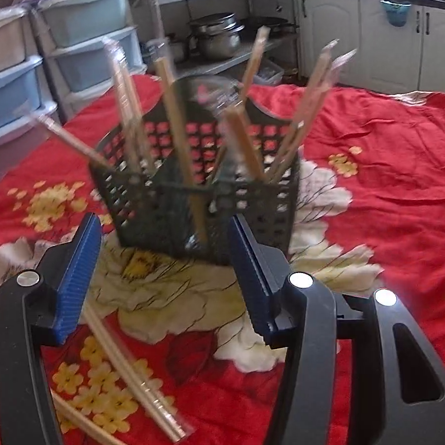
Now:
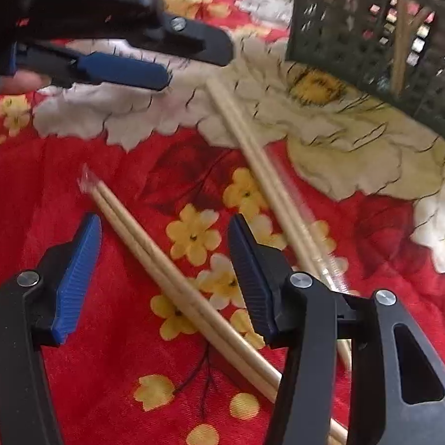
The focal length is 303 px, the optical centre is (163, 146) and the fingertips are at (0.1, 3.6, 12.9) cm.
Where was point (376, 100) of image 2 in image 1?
[183, 262]
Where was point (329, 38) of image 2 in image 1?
[142, 226]
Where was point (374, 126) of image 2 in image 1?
[180, 284]
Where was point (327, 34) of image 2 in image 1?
[137, 225]
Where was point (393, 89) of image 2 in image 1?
[198, 247]
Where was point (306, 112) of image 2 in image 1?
[131, 287]
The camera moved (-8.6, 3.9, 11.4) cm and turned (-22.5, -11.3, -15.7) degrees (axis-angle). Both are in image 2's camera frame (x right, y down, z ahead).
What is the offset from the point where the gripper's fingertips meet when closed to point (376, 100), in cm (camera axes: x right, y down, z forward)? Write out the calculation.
Match in image 1: (183, 262)
Lens distortion: too large to triangulate
Depth ≈ 17.0 cm
Right of the camera ≈ 14.7 cm
Down from the camera ≈ -3.2 cm
Offset = (right, down, depth) − fingertips = (14.7, -3.2, 17.0) − (0.1, 3.6, 12.9) = (14.6, -6.8, 4.1) cm
Is that point where the fingertips would close? no
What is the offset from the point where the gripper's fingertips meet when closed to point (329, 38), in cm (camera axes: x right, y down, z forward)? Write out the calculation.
Match in image 1: (142, 226)
Lens distortion: too large to triangulate
Depth ≈ 17.8 cm
Right of the camera ≈ 11.5 cm
Down from the camera ≈ -7.5 cm
Offset = (right, down, depth) − fingertips = (11.5, -7.5, 17.8) − (0.1, 3.6, 12.9) = (11.4, -11.1, 4.9) cm
Is that point where the fingertips would close? no
